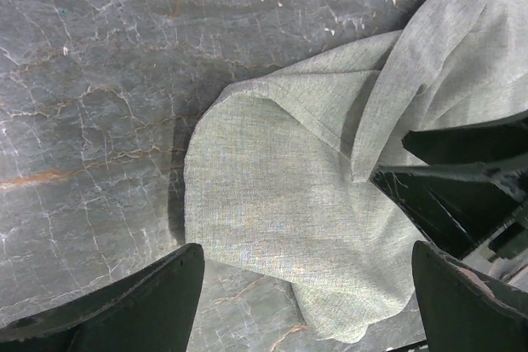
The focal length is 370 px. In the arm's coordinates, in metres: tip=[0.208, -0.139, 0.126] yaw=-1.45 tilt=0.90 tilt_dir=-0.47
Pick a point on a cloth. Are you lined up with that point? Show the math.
Cloth: at (290, 217)
Where the gripper would land if it went straight down: (214, 212)
Gap right in the picture ≈ 0.055 m
Gap up in the picture ≈ -0.010 m
Picture right, in the arm's axes = (cos(yaw), sin(yaw)) = (cos(-1.45), sin(-1.45)) = (0.121, -0.993)
Picture up, in the arm's axes = (-sin(yaw), cos(yaw)) = (0.993, 0.121)
Move = gap right × picture right + gap up × picture up = 0.055 × (0.121, -0.993) + (-0.010) × (0.993, 0.121) = (-0.003, -0.056) m
New position = tip + move = (0.208, -0.139) + (-0.003, -0.056) = (0.205, -0.195) m
Length of the move = √((-0.003)² + (-0.056)²) = 0.056 m
Lined up (within 0.02 m)? 0.056 ≥ 0.02, so no
